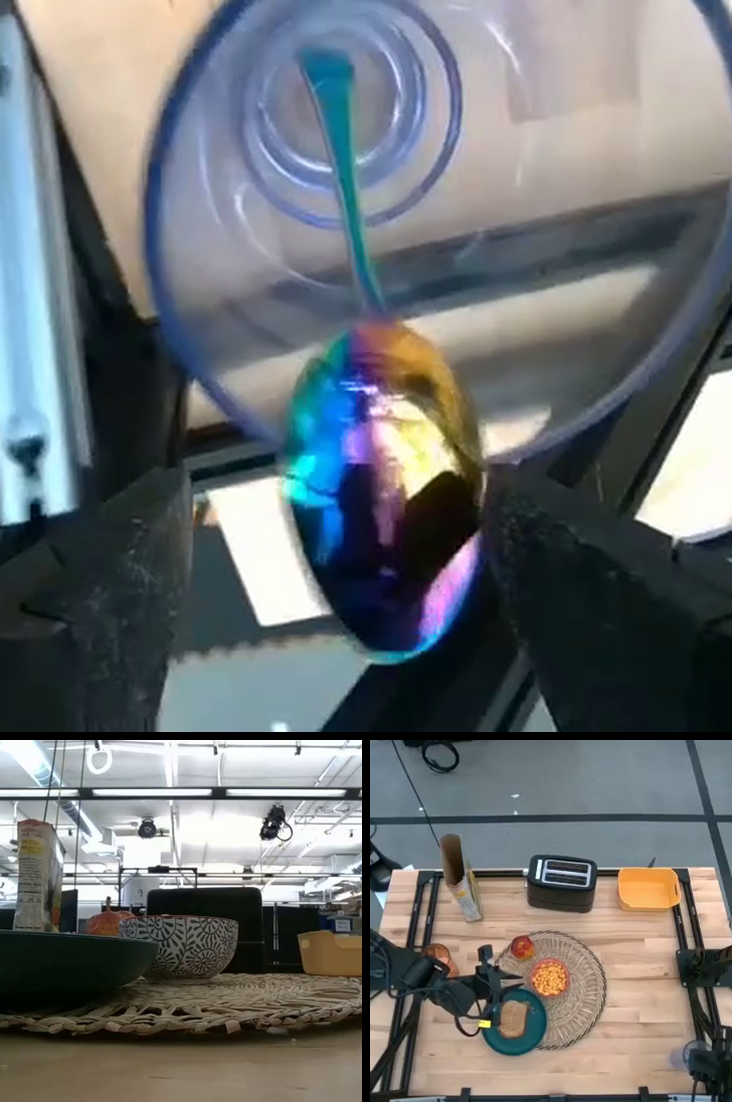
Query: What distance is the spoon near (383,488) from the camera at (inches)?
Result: 4.0 in
